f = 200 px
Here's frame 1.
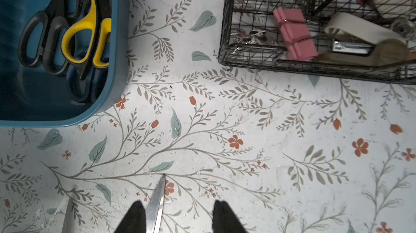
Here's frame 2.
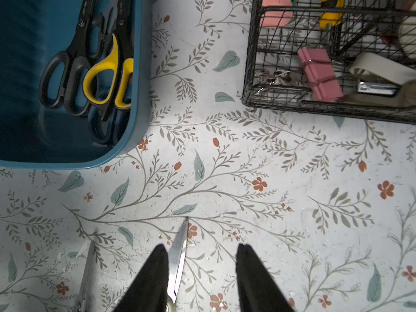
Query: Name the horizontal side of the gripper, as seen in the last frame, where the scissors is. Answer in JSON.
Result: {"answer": "left"}
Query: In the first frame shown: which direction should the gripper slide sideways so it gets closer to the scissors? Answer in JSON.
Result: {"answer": "left"}
